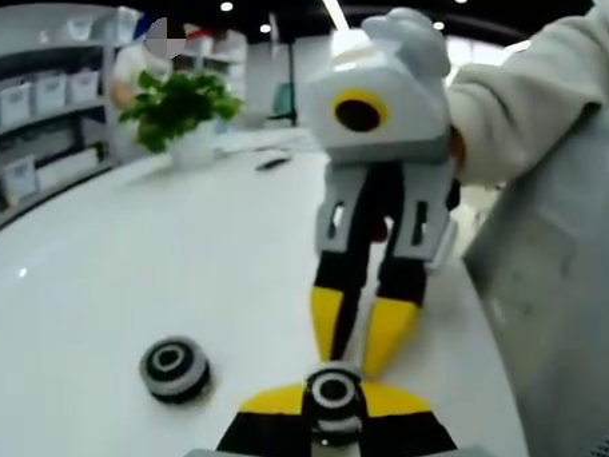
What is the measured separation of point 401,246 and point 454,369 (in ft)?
0.273

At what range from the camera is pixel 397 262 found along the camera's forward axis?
0.137 meters

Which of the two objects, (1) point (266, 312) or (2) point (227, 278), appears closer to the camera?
(1) point (266, 312)

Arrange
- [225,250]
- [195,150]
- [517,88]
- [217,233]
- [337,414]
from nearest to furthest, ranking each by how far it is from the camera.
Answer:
1. [337,414]
2. [517,88]
3. [225,250]
4. [217,233]
5. [195,150]

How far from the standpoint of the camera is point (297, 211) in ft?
1.252

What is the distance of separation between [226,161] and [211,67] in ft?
11.630

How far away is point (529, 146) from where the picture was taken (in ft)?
0.581

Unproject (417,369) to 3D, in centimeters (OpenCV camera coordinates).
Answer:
(6.5, 8.2, 14.1)

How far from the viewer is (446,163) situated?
142 millimetres

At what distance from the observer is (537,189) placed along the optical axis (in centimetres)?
18.9

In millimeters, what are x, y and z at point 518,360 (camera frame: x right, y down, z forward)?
(159, 96, 150)

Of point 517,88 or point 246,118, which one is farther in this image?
point 246,118

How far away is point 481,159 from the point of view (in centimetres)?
19.1

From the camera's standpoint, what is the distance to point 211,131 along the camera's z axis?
30.24 inches

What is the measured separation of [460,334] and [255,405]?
0.147 m

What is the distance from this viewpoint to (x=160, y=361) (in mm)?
131

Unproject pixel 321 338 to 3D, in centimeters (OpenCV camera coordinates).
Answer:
(0.8, 6.0, 14.6)

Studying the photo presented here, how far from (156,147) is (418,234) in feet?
2.492

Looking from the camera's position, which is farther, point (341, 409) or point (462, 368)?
point (462, 368)

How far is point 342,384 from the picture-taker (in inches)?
4.66

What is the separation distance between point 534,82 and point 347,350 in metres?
0.261

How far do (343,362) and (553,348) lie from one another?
0.151 m

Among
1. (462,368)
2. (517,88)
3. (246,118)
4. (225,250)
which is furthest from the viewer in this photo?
(246,118)
